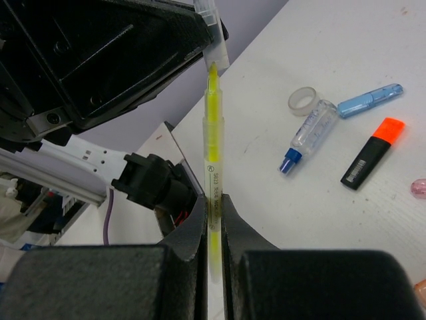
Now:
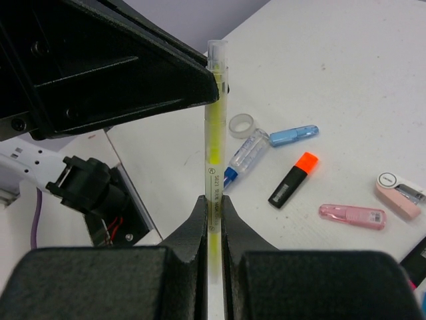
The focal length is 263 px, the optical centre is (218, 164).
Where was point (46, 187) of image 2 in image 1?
[112, 184]
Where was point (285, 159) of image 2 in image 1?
[360, 129]
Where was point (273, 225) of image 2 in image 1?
[349, 210]
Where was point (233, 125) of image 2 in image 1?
[293, 102]
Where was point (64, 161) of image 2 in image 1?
[125, 158]
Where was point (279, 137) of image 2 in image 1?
[349, 106]
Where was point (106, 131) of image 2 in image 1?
[170, 130]
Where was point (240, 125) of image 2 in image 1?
[302, 100]
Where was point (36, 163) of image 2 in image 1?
[102, 162]
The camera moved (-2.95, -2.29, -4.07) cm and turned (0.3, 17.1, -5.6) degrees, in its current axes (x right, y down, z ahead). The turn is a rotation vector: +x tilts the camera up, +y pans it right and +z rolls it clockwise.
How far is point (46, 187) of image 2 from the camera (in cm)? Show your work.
Match in image 1: (112, 184)
Lens distortion: small
With the camera's turn undone = (112, 184) rotated by (-0.3, -17.1, 5.6) degrees = (3, 173)
Shift in x = 3 − 46 = -43 px
Pixels from centre = 3 − 218 = -215 px
Depth = (focal length × move right − pixels from centre × move ahead) ÷ shift = (263 × (-2.95) − (-215) × (-4.07)) ÷ (-43) = (-775.85 − 875.05) ÷ (-43) = -1650.9 ÷ (-43) = 38.4 cm
